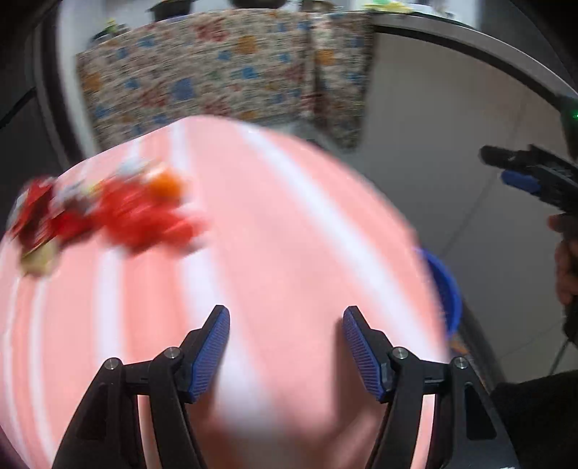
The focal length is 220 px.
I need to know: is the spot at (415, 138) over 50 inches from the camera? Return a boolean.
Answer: false
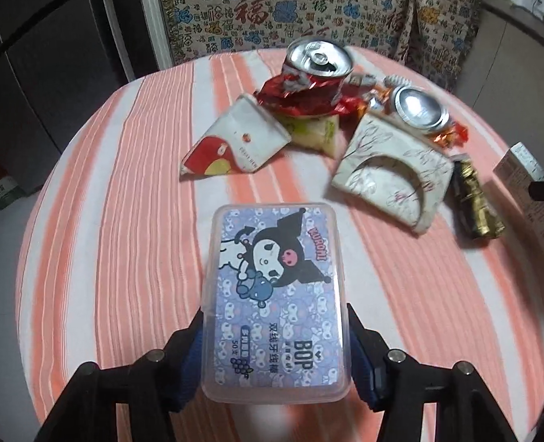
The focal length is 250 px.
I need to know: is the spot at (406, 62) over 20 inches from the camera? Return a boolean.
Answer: true
